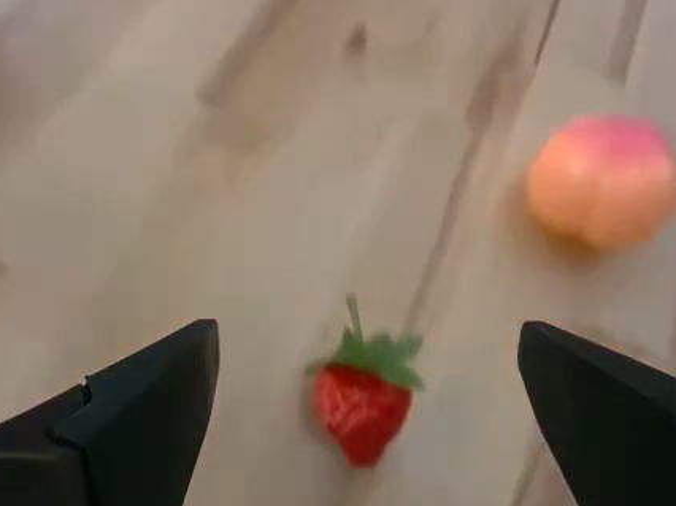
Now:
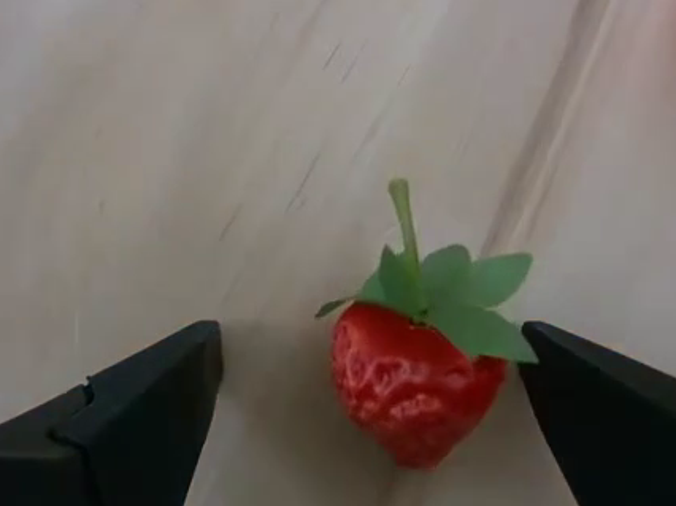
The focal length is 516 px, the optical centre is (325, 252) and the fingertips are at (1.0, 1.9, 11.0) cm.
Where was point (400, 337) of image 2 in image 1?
[353, 379]
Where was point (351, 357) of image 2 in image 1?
[327, 391]
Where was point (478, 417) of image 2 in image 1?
[399, 423]
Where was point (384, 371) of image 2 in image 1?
[345, 397]
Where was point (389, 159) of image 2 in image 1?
[344, 284]
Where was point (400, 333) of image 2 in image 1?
[353, 377]
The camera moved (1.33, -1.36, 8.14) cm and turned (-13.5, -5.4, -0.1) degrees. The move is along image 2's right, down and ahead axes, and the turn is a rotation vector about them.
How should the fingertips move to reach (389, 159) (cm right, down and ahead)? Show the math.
In image 1: (344, 284)
Lens distortion: small
With the camera's turn undone = (344, 284) rotated by (13.5, 5.4, 0.1) degrees = (394, 161)
Parallax in x = 394 - 389 = 5 px, too small to triangulate
Depth by eye ≈ 13.8 cm
Right of the camera = (x - centre x) · depth / focal length = (389 - 325) · 13.8 / 516 = 1.7 cm
Down from the camera = (y - centre y) · depth / focal length = (159 - 252) · 13.8 / 516 = -2.5 cm
Offset = (right, down, depth) - fingertips = (1.7, -2.5, 13.8) - (1.0, 1.9, 11.0) = (0.7, -4.4, 2.8) cm
Would the fingertips close on that exact spot? no
